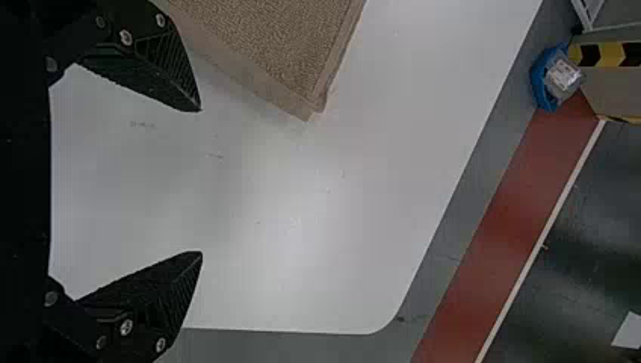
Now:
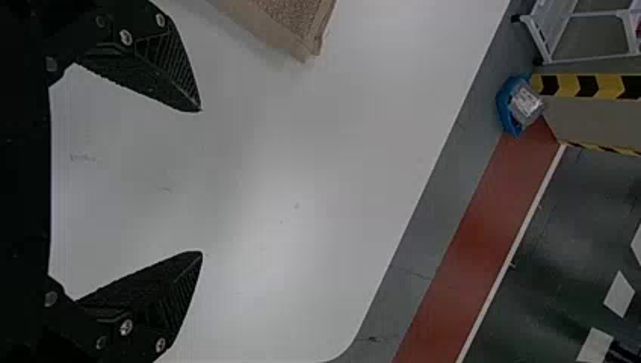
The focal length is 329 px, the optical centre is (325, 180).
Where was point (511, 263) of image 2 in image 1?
[543, 245]
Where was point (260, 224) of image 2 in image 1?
[310, 199]
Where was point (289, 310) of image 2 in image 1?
[336, 285]
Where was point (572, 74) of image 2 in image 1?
[615, 42]
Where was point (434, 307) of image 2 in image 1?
[463, 289]
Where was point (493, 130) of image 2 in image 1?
[526, 107]
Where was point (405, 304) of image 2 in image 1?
[434, 286]
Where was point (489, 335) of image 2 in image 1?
[519, 316]
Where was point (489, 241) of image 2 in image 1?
[520, 222]
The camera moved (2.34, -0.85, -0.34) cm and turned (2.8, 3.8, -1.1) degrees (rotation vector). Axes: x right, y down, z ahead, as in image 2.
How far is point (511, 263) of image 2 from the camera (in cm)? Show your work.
Same point in image 1: (543, 245)
Lens distortion: small
Without the rotation = (543, 245) rotated by (-2.8, -3.8, 1.1) degrees = (514, 263)
Parallax in x = 514 - 511 = 3 px, too small to triangulate
Depth by eye: about 258.1 cm
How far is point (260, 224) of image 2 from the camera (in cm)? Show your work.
Same point in image 1: (310, 199)
Lens distortion: small
Without the rotation = (310, 199) rotated by (-2.8, -3.8, 1.1) degrees = (287, 215)
Parallax in x = 287 - 260 = 27 px
Pixels from centre = 287 - 325 = -38 px
Depth = (focal length * move right - pixels from centre * move ahead) / parallax = (329 * 2.34 - (-38) * (-0.34)) / 27 = (769.86 - 12.92) / 27 = 756.94 / 27 = 28.0 cm
